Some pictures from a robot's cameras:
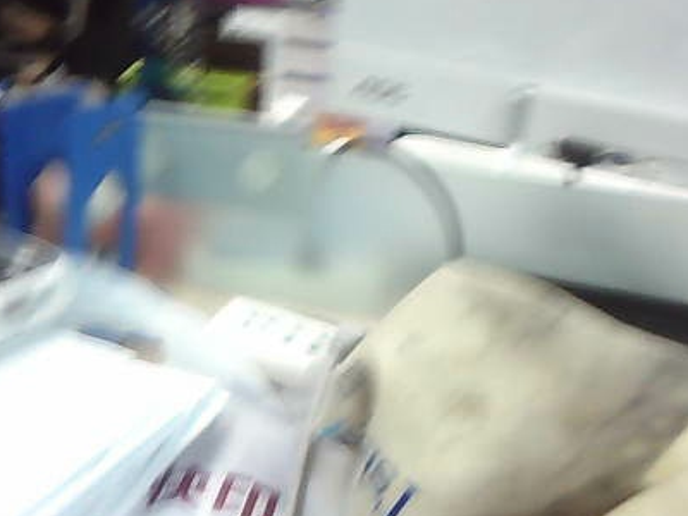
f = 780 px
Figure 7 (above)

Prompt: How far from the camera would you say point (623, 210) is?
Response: That's 70.6 centimetres.

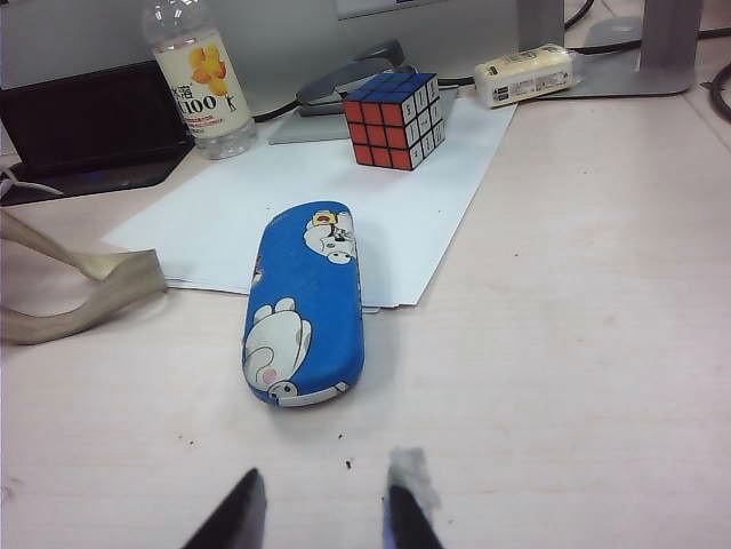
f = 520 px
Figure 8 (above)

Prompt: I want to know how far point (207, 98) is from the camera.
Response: Estimated at 49.9 centimetres.

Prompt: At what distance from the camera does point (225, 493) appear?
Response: Depth: 23.0 centimetres.

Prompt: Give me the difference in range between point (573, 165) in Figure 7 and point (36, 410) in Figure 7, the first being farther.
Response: I'd say 42.9 centimetres.

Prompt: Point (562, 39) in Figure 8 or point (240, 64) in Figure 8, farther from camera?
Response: That would be point (240, 64) in Figure 8.

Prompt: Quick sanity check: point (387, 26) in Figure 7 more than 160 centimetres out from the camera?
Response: no

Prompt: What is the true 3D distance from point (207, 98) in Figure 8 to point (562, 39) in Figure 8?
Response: It comes to 35.2 centimetres.

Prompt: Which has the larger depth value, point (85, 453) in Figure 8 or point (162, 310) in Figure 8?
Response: My answer is point (162, 310) in Figure 8.

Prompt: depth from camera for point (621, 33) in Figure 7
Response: That's 81.0 centimetres.

